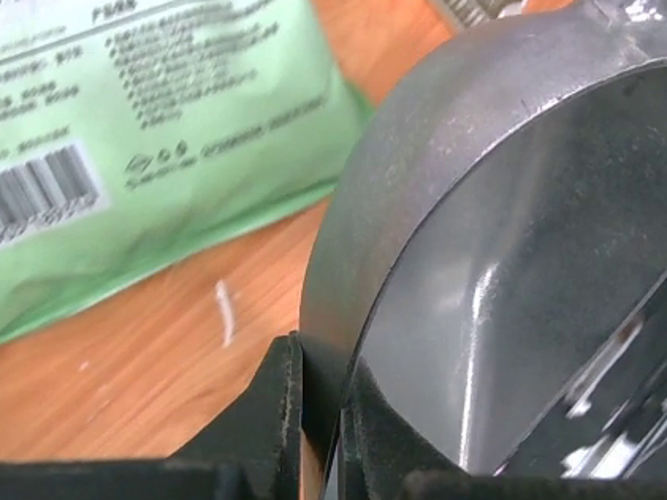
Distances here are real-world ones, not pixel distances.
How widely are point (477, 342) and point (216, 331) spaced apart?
181mm

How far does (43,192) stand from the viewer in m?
0.252

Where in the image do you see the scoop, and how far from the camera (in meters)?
[556,217], 0.143 meters

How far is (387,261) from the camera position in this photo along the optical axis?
0.087m

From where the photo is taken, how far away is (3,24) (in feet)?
0.771

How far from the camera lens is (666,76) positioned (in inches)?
4.09

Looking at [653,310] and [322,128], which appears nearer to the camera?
[322,128]

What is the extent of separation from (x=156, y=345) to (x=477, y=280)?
200 millimetres

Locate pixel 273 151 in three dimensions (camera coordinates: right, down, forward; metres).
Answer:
(-0.027, -0.045, 0.285)

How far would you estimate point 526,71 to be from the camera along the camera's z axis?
8.8cm

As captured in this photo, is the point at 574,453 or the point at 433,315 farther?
the point at 574,453

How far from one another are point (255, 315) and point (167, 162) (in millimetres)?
93

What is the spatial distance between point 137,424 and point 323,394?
0.218m

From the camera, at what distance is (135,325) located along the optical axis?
30.8cm

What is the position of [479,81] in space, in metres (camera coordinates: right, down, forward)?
(0.021, -0.024, 0.091)

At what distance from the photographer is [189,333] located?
311 mm

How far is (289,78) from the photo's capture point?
0.278m

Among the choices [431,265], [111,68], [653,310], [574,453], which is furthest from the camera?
[653,310]
